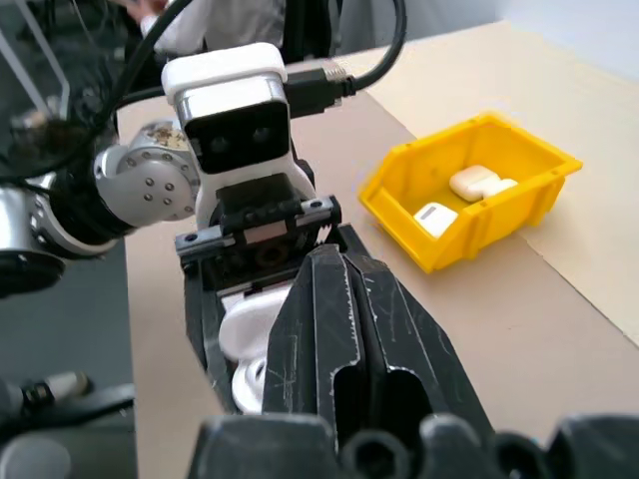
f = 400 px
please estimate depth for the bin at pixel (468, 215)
Approx. 33.1cm

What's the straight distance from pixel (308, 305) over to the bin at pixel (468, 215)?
Approx. 29.4cm

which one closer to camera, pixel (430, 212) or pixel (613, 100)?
Pixel (430, 212)

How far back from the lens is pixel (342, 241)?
Approx. 17.6cm

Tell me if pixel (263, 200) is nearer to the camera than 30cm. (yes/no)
Yes

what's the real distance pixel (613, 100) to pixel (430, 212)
Approx. 42.5cm

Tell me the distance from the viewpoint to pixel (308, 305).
Approx. 7.0cm

